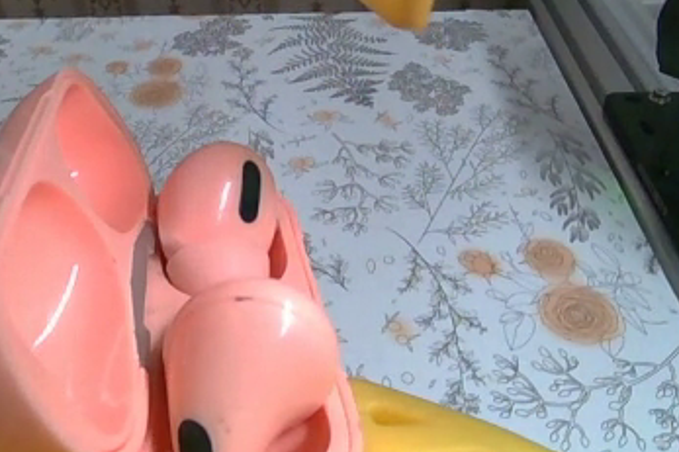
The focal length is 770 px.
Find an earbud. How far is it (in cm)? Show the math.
Location: (251, 353)
Edge pixels: (166, 398), (337, 374)
Size in pixels = sqrt((337 - 166)^2 + (398 - 374)^2) = 173 px
True size ≈ 1.7 cm
Distance = focal length * true size / size in pixels = 770 * 1.7 / 173 = 7.6 cm
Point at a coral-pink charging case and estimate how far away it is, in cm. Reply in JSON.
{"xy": [30, 341], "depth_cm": 6.5}
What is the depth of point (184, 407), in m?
0.074
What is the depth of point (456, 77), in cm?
57.5
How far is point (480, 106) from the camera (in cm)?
54.1
